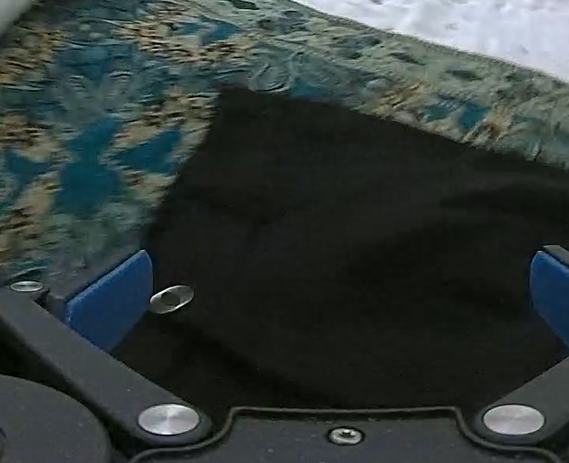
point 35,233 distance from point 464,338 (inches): 10
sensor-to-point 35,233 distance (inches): 12
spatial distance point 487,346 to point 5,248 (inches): 10
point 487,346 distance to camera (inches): 12
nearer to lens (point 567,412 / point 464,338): point 567,412
